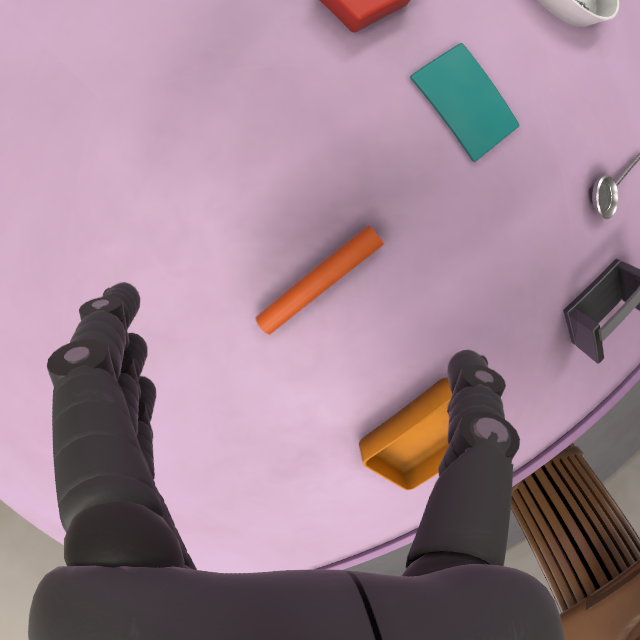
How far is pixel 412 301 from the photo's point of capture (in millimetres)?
287

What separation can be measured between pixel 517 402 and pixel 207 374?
0.372 meters

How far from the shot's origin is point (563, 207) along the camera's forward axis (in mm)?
253

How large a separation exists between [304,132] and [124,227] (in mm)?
169

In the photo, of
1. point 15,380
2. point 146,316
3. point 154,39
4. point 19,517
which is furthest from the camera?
point 19,517

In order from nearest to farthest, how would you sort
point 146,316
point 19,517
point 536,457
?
point 146,316, point 536,457, point 19,517

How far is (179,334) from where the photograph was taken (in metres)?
0.285

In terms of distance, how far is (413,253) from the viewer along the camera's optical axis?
267mm

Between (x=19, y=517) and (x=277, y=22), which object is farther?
(x=19, y=517)

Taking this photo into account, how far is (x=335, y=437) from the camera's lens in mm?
353

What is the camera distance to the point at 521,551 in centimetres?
241.3

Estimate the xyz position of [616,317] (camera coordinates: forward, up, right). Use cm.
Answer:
(24.0, 0.3, 30.7)

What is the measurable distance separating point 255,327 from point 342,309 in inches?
3.10

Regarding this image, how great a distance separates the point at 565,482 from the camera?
611 millimetres

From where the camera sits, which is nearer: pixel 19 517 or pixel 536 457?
pixel 536 457

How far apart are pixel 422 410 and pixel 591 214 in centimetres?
28.8

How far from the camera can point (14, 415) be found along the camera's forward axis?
322 mm

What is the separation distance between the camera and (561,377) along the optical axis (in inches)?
13.77

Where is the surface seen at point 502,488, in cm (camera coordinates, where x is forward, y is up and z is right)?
(6.6, -4.3, 4.6)

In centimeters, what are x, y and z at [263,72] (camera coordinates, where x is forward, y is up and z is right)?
(19.6, 18.8, -4.3)

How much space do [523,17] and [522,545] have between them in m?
4.083

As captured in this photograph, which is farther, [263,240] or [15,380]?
[15,380]

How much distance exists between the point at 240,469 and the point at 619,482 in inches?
157.99
